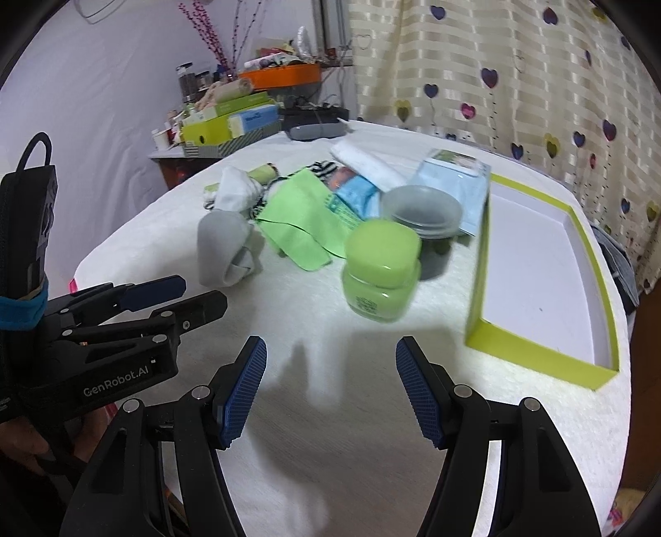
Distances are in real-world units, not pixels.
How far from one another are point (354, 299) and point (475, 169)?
7.70 inches

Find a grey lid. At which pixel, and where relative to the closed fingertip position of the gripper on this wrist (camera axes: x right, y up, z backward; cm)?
[422, 213], offset (7.3, 8.7, -5.9)

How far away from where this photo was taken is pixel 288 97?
736 mm

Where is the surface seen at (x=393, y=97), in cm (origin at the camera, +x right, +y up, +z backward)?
(19.3, 53.1, -59.9)

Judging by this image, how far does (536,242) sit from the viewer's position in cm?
23.5

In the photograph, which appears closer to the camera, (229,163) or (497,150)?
(229,163)

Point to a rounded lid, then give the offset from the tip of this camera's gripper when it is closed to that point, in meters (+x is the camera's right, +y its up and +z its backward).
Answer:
[381,269], offset (0.030, 0.041, -0.021)

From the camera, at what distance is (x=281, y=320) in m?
0.195

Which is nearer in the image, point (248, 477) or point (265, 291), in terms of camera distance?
point (248, 477)

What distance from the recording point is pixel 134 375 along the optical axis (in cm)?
7.7

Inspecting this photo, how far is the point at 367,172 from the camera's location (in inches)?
10.93

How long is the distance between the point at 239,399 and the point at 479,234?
0.276 metres

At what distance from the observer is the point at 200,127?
53.9 centimetres

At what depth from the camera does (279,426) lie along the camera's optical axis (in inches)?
5.43

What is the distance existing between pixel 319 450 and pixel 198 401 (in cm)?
9.4

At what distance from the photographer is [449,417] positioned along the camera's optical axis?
65 millimetres

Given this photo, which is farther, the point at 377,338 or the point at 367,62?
the point at 367,62

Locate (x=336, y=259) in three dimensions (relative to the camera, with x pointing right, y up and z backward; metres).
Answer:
(0.007, 0.017, -0.239)

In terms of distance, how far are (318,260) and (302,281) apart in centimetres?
2.4
